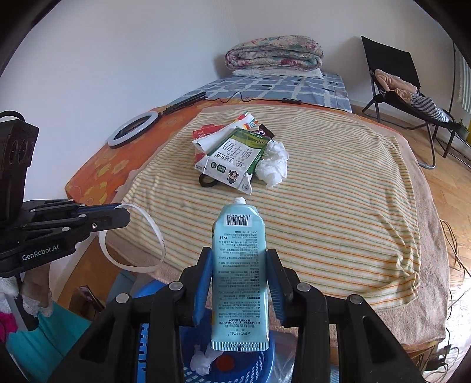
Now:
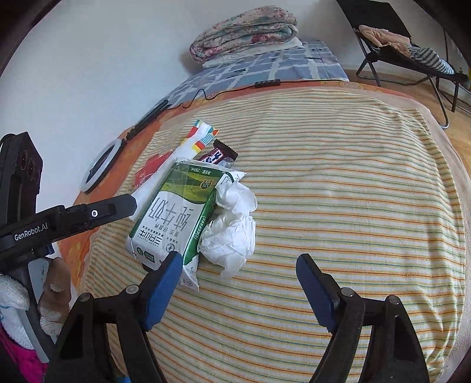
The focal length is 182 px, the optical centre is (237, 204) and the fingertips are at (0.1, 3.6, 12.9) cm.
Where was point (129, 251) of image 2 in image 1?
[201, 166]
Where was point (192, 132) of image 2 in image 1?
[241, 117]
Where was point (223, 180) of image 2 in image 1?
[271, 141]
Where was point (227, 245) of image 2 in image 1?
[275, 167]
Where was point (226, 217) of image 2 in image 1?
[272, 158]
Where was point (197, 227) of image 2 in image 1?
[256, 158]
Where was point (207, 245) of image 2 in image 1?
[263, 166]
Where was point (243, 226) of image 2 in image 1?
[282, 162]
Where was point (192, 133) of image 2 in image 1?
[241, 117]
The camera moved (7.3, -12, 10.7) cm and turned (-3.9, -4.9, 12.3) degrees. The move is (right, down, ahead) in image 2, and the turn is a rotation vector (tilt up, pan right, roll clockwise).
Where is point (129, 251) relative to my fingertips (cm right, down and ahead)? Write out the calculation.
Same point in image 1: (201, 166)
Lens distortion: too large to triangulate
Depth by eye ≈ 17.2 cm
Right of the camera ≈ -12.0 cm
Down from the camera ≈ 5.2 cm
Offset = (right, down, depth) − fingertips = (-12.0, 5.2, 17.2) − (0.1, 3.6, 12.9) = (-12.1, 1.6, 4.3) cm
Would closing now pinch that exact spot? no
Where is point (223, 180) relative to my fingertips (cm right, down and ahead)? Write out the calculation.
Same point in image 1: (271, 141)
Lens distortion: too large to triangulate
Depth by eye ≈ 18.6 cm
Right of the camera = (x − centre x) × depth ÷ focal length = (223 − 237) × 18.6 ÷ 182 = -1.4 cm
Down from the camera = (y − centre y) × depth ÷ focal length = (180 − 204) × 18.6 ÷ 182 = -2.5 cm
Offset = (right, down, depth) − fingertips = (-1.4, -2.5, 18.6) − (0.1, 3.6, 12.9) = (-1.5, -6.1, 5.7) cm
Would closing now pinch that exact spot? no
